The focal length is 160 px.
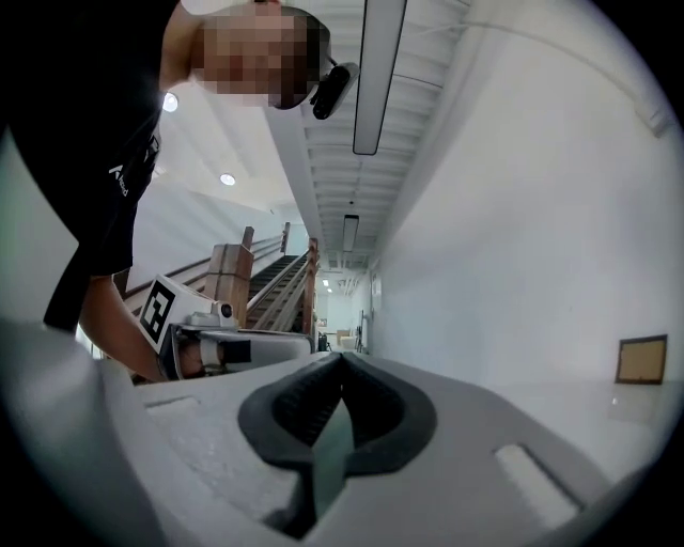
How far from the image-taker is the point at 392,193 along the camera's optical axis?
7.238 feet

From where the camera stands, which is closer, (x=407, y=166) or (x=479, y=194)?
(x=479, y=194)

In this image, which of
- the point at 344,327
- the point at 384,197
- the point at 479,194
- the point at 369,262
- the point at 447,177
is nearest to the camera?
the point at 479,194

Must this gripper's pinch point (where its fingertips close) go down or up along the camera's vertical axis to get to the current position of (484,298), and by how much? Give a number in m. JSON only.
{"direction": "down", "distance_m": 0.084}

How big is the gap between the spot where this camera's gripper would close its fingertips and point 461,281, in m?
1.107

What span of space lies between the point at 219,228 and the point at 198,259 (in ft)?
2.457

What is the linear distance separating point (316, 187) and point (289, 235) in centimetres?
388.3

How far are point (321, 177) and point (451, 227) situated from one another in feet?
5.665

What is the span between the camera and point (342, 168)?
1818 millimetres

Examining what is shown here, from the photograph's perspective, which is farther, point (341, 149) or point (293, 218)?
point (293, 218)

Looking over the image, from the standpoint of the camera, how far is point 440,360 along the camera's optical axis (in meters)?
1.027

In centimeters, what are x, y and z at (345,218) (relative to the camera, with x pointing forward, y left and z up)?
(230.0, -3.4, 80.1)

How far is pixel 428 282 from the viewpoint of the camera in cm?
135.5

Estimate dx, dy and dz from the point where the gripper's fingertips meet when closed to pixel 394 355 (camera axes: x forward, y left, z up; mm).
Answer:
(1967, -730, -1105)

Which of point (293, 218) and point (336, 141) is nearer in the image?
point (336, 141)

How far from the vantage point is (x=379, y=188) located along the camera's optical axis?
6.975 ft

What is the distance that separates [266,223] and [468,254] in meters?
4.852

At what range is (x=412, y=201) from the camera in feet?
5.587

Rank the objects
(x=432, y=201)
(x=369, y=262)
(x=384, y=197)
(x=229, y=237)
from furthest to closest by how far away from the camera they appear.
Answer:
(x=369, y=262), (x=229, y=237), (x=384, y=197), (x=432, y=201)

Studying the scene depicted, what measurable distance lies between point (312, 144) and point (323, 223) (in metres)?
1.659

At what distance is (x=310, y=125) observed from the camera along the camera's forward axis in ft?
4.151

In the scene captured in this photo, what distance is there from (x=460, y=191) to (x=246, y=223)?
12.754 ft

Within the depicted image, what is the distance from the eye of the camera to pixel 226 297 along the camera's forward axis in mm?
649

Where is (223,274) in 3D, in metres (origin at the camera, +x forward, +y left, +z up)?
(0.674, 0.574, -0.005)

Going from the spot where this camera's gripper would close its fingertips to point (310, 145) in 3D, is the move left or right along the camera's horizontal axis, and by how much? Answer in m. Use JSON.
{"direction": "left", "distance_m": 0.357}

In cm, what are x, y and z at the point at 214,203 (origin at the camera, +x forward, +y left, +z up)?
(219.4, 219.5, 118.3)

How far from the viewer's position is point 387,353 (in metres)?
2.420
